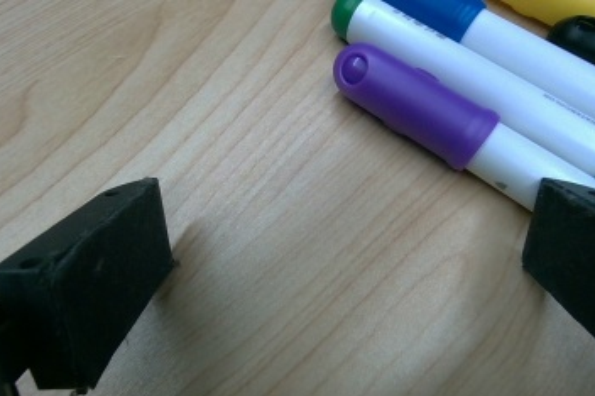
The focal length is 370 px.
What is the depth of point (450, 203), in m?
0.101
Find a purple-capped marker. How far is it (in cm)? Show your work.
Position in the image: (457, 129)
Endpoints: (468, 170), (498, 119)
Size in pixels = sqrt((498 - 468)^2 + (170 - 119)^2) = 59 px
Real size ≈ 1.5 cm
Depth = focal length * real size / size in pixels = 370 * 1.5 / 59 = 9.4 cm
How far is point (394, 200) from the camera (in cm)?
10.1
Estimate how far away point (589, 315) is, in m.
0.069
